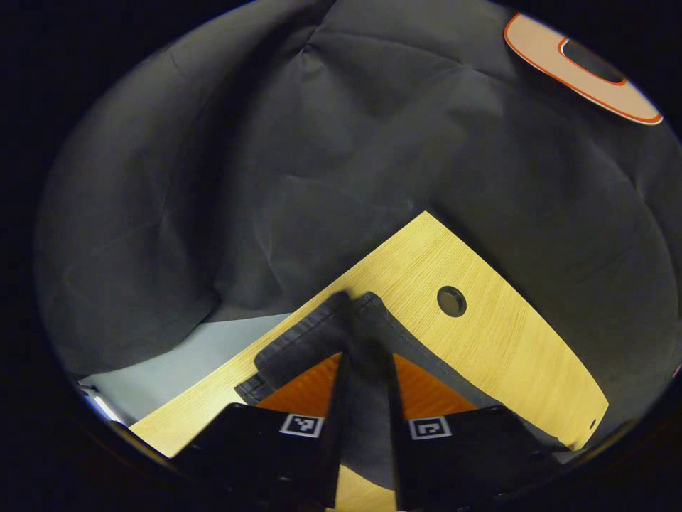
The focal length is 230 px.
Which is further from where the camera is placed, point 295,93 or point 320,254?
point 320,254

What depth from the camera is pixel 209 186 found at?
0.415 metres

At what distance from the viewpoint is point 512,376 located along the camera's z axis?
24.8 centimetres

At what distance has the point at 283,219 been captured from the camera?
1.863ft

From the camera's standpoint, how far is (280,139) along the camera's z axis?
41.5 centimetres

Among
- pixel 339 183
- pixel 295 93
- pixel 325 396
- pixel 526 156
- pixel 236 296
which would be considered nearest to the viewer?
pixel 325 396

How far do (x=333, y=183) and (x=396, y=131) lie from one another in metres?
0.189

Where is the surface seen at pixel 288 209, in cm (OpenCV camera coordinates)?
(-13.2, -13.1, 54.7)

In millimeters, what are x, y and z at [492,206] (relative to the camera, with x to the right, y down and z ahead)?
(268, -103, 333)

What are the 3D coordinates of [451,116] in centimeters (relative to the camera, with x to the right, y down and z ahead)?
(18.2, -28.1, 29.3)

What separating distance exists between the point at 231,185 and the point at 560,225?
2.162 ft

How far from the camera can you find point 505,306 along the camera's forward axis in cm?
33.1

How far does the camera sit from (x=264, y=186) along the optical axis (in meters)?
0.495

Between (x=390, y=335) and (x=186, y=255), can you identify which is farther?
(x=186, y=255)

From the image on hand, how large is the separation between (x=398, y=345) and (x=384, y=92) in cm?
48.0

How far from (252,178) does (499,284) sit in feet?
1.915

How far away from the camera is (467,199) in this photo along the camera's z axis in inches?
14.32

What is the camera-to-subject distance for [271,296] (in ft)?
2.676

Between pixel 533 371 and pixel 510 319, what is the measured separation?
137 mm

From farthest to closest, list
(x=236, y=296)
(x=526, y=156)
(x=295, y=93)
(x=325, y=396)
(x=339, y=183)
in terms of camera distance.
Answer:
(x=236, y=296)
(x=339, y=183)
(x=295, y=93)
(x=526, y=156)
(x=325, y=396)

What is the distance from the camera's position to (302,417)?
66mm

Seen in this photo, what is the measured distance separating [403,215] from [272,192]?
0.314 m

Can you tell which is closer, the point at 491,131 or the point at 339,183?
the point at 491,131
